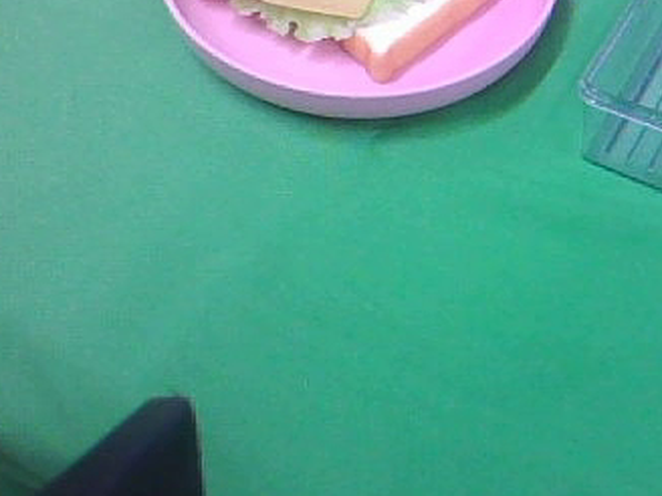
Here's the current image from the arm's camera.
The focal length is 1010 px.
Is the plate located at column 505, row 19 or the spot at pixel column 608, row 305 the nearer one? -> The spot at pixel column 608, row 305
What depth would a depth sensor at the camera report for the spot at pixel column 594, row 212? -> About 0.437 m
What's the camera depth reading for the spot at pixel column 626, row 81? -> About 0.482 m
